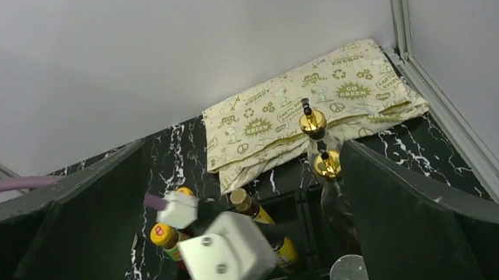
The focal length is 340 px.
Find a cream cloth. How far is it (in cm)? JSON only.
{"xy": [351, 83], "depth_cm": 76.5}
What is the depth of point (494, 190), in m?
0.545
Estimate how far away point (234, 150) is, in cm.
80.0
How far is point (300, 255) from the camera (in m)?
0.571
